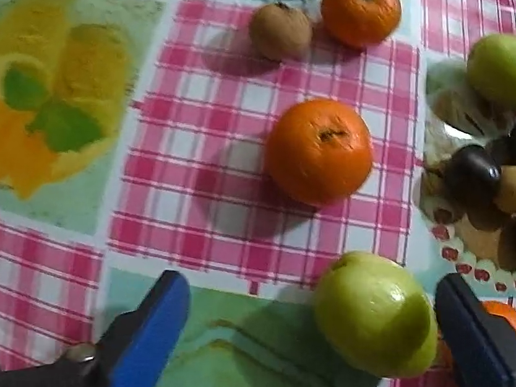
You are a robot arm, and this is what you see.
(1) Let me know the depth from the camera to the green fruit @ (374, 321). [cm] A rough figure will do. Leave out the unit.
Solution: 11
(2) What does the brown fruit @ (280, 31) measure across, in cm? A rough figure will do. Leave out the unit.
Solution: 3
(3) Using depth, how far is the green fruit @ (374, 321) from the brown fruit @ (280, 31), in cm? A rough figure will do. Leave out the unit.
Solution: 12
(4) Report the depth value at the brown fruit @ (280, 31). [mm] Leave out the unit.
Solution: 148
